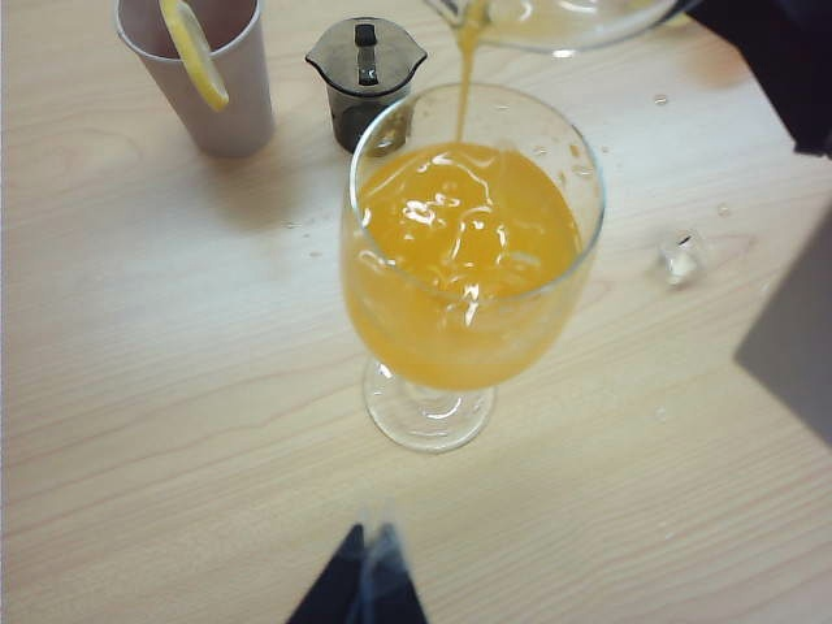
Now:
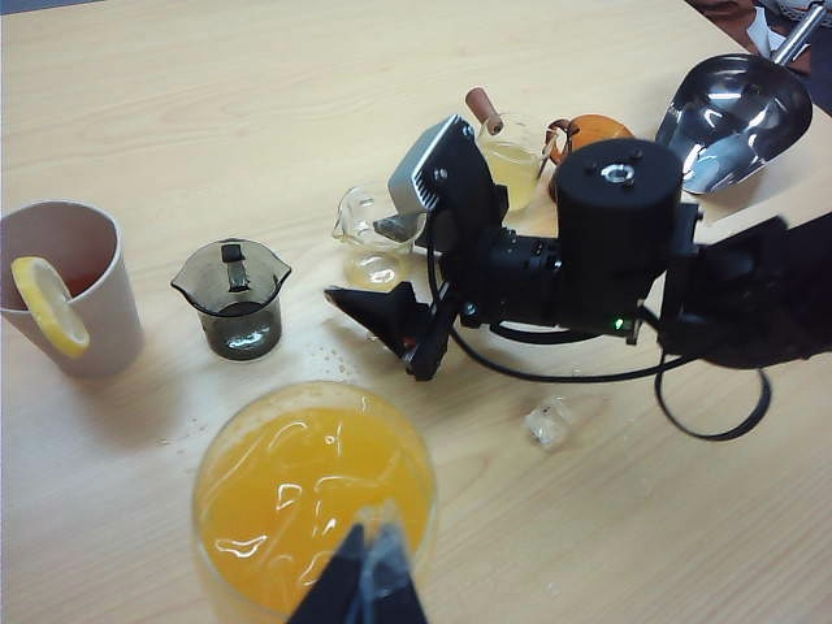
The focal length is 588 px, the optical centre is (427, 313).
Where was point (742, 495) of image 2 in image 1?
out of view
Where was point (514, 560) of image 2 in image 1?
[625, 382]
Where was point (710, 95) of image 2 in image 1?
out of view
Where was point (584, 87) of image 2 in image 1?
out of view
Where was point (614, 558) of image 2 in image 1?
[734, 397]
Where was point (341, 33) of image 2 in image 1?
out of view
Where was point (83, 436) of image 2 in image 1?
[216, 210]
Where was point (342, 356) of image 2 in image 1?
hidden
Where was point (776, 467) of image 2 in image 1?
out of view
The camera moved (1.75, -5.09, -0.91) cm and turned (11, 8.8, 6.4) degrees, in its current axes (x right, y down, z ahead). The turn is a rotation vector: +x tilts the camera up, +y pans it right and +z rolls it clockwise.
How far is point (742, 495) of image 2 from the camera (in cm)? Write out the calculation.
Same point in image 1: out of view, so can't triangulate
Depth by eye ~ 39.1 cm
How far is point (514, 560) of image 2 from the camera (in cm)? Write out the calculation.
Same point in image 1: (625, 382)
Lens distortion: small
Corrected for the turn = (625, 382) rotated by (-11, -8.8, -6.4) degrees = (547, 477)
Parallax in y = 477 - 560 = -83 px
Pixels from centre = 477 - 313 = 164 px
Depth = (focal length * move down - pixels from centre * move ahead) / parallax = (588 * (-5.09) - 164 * (-0.91)) / (-83) = (-2992.92 - (-149.24)) / (-83) = -2843.68 / (-83) = 34.3 cm
